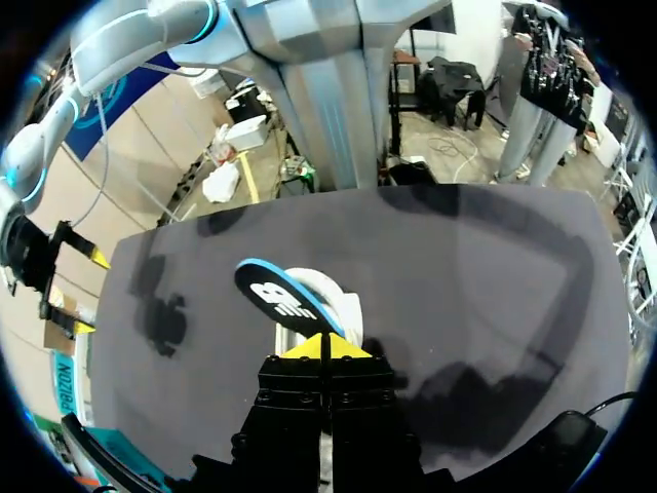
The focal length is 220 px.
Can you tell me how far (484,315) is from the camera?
233 millimetres

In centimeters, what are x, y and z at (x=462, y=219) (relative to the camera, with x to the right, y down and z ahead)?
(22.7, -5.4, 31.0)

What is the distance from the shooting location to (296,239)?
14.29 inches

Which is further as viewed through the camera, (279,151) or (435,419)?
(279,151)

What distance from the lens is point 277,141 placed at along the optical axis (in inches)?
78.99

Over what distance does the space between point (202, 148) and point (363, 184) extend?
2467 millimetres

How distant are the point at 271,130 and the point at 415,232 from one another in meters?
2.426

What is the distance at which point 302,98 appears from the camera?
1.580ft

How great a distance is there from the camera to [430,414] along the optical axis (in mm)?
191

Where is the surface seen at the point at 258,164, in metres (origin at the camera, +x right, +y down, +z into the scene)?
(-0.646, -0.818, 1.858)

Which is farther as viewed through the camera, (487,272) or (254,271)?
(487,272)

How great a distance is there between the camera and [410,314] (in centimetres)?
26.3

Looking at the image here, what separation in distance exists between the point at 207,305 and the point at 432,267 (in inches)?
14.84

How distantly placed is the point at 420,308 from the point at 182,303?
42.3cm

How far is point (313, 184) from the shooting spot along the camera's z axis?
1058 mm

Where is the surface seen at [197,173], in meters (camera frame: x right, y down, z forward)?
(-1.542, -0.939, 2.139)

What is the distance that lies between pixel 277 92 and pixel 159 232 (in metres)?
0.532

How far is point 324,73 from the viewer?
0.391 m

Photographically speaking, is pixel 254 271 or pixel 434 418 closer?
pixel 254 271

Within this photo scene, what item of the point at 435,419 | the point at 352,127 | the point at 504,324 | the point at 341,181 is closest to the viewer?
the point at 435,419

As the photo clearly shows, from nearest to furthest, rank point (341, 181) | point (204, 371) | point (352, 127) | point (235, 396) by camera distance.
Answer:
1. point (235, 396)
2. point (204, 371)
3. point (352, 127)
4. point (341, 181)

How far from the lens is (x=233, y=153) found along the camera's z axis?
2.066 meters

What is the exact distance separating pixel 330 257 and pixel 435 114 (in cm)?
212.2
